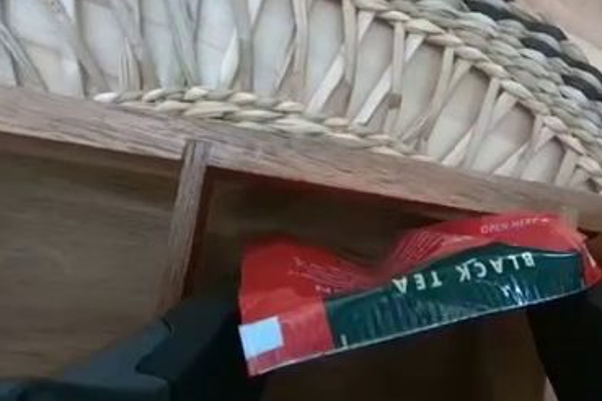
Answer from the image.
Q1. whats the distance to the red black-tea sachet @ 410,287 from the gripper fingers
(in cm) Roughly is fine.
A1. About 4 cm

